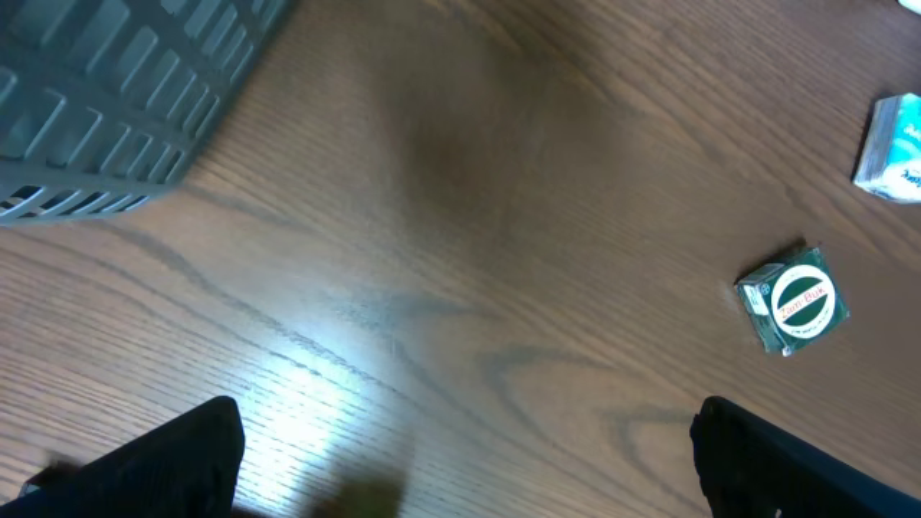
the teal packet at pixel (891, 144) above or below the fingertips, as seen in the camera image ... Above
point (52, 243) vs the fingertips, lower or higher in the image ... Higher
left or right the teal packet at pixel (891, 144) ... Right
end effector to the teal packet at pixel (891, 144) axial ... 11.5 in
